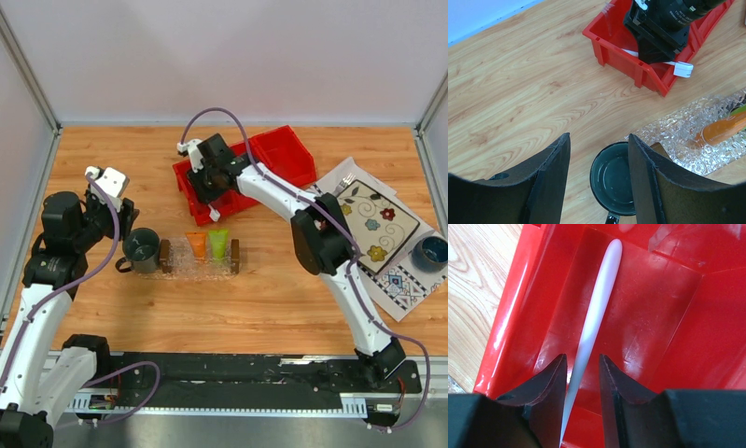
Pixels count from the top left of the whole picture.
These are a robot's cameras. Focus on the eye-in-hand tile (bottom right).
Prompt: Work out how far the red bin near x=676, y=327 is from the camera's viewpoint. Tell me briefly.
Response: 16.1 centimetres, roughly.

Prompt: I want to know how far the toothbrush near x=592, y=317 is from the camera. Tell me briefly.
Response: 13.2 centimetres, roughly.

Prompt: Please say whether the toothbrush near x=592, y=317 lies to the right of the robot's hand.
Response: Yep

